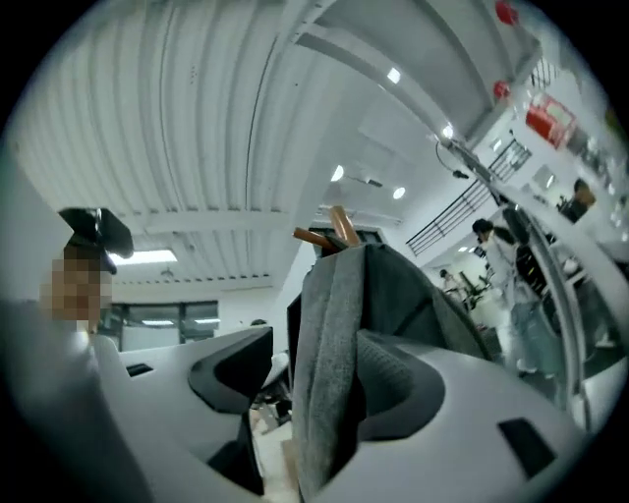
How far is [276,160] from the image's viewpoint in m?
1.23

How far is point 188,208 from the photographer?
130.4cm

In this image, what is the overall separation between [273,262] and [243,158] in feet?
6.14

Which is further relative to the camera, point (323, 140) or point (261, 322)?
point (261, 322)

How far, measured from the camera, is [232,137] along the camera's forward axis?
3.038ft

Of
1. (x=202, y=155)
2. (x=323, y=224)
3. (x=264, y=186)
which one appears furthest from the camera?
(x=323, y=224)

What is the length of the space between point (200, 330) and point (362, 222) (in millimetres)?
6847

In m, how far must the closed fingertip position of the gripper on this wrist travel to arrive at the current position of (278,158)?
1.51

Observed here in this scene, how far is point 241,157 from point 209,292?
2936 millimetres

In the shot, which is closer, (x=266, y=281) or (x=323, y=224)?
(x=266, y=281)

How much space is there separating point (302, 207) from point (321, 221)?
422.4cm

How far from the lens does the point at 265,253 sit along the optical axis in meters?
2.40

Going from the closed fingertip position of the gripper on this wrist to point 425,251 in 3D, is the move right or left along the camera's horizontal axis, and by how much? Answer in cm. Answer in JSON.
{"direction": "right", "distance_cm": 493.4}

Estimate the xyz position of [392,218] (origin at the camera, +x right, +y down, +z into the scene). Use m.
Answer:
(3.765, -1.886, 6.658)

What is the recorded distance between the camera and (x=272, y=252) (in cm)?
243.0

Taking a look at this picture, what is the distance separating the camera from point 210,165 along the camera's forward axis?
1052 millimetres

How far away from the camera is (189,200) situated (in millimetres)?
1235

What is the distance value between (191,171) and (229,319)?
9.212 ft

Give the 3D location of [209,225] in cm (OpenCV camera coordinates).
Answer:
(-123.7, -37.2, 150.9)

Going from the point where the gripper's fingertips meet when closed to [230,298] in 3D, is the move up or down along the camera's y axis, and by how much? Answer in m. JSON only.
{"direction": "down", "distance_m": 0.859}

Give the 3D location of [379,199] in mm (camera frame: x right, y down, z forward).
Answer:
(2559, -2279, 5423)

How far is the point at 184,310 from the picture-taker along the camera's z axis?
300.9 cm

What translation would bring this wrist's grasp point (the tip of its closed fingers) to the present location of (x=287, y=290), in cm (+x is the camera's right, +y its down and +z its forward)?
(-63.2, 70.5, 320.5)

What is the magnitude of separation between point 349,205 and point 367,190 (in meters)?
0.87

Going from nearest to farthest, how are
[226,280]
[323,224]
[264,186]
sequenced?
[264,186]
[226,280]
[323,224]

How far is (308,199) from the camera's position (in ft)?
4.72

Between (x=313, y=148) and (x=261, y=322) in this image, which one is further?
(x=261, y=322)
